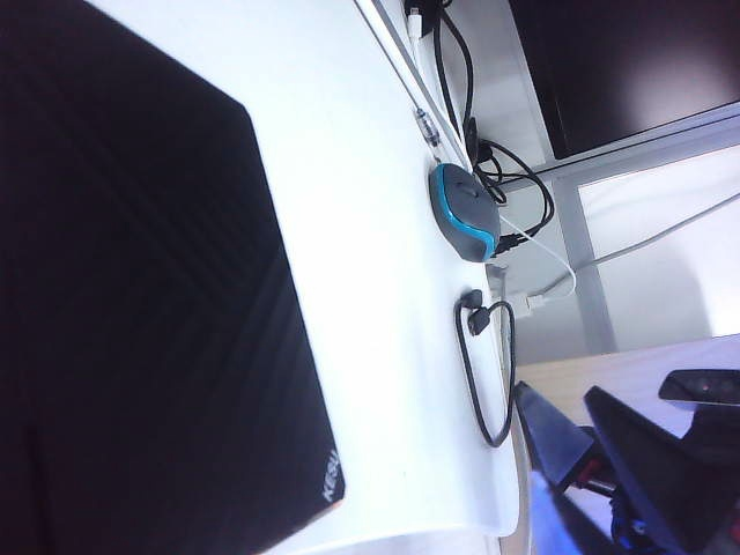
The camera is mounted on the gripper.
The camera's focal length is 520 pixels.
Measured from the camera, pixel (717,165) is 68.0 centimetres away.
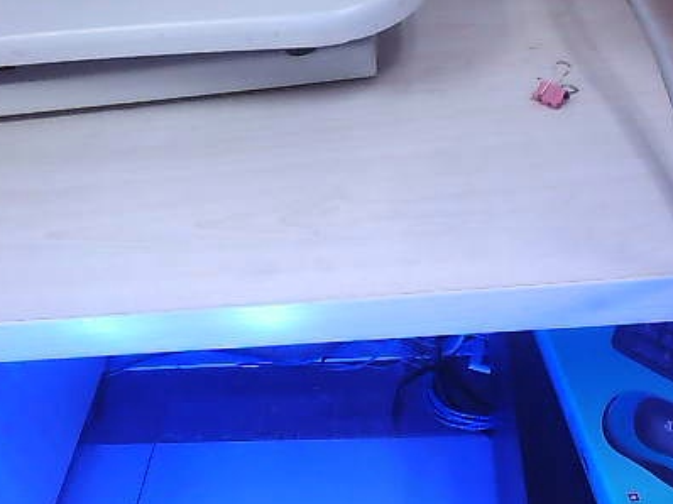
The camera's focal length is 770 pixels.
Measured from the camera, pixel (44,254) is 35.5 centimetres away.
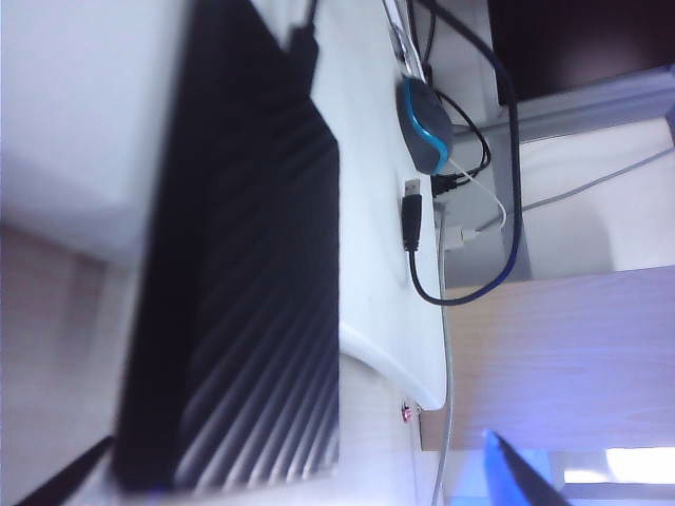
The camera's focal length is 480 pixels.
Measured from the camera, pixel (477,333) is 61.4 centimetres away.
